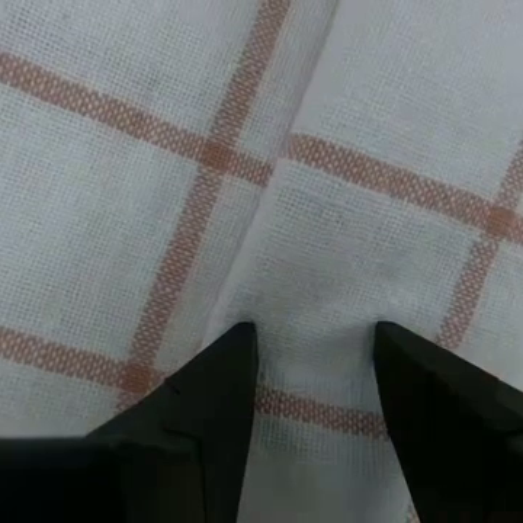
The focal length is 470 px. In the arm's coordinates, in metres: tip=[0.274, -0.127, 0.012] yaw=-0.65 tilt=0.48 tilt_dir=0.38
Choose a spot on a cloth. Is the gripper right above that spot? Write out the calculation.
Cloth: at (119, 175)
Where the gripper would land: (320, 347)
Offset right in the image ~ -0.045 m
Offset up in the image ~ 0.041 m
Image right, in the arm's axes = (cos(yaw), sin(yaw)) = (cos(-0.65), sin(-0.65)) = (0.796, -0.605)
Image up, in the arm's axes = (-sin(yaw), cos(yaw)) = (0.605, 0.796)
Move = offset right * image right + offset up * image up = -0.045 * (0.796, -0.605) + 0.041 * (0.605, 0.796) = (-0.011, 0.060) m
Goal = tip + move = (0.274, -0.127) + (-0.011, 0.060) = (0.263, -0.067) m
Length of the move = sqrt((-0.011)**2 + 0.060**2) = 0.061 m
Lined up (within 0.02 m)? 0.061 >= 0.02, so no
